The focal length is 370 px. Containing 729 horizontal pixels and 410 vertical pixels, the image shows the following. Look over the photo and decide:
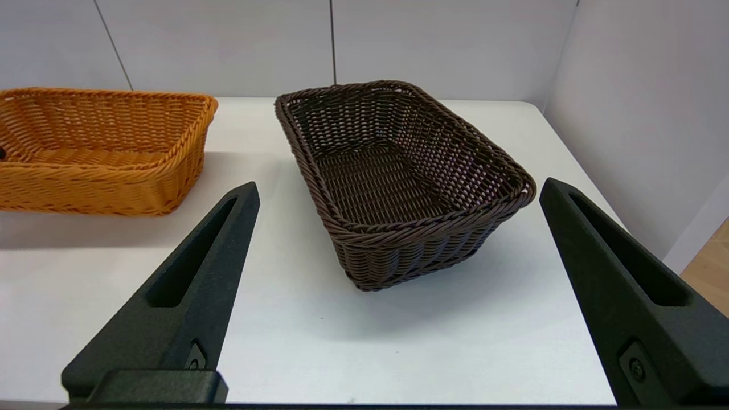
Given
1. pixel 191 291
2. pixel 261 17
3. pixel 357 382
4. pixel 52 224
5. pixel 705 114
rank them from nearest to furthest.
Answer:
1. pixel 191 291
2. pixel 357 382
3. pixel 705 114
4. pixel 52 224
5. pixel 261 17

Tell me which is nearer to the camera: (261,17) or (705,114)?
(705,114)

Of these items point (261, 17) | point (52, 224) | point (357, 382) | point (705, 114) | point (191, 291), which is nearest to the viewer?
point (191, 291)

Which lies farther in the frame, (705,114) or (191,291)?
(705,114)

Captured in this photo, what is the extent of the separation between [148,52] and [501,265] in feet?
2.242

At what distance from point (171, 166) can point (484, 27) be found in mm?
523

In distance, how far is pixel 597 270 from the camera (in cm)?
9.2

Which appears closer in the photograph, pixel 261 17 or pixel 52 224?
pixel 52 224

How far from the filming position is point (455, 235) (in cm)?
31.0

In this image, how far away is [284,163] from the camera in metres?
0.523

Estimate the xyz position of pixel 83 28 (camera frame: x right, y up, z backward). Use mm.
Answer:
(-486, 308, -629)

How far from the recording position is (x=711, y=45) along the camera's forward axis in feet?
1.172

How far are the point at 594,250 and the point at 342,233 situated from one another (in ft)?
0.637

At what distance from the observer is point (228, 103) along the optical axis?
0.696 metres

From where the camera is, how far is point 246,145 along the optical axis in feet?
1.853

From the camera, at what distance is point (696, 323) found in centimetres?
7.2

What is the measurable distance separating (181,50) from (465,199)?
56.7cm

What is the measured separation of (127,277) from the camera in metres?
0.361

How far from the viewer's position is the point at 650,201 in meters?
0.432

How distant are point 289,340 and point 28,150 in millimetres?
497

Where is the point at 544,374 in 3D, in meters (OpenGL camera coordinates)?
(0.137, -0.129, -0.281)

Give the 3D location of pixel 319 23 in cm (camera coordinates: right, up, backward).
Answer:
(-7.6, 30.7, -61.0)

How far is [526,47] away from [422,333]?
54.2 centimetres
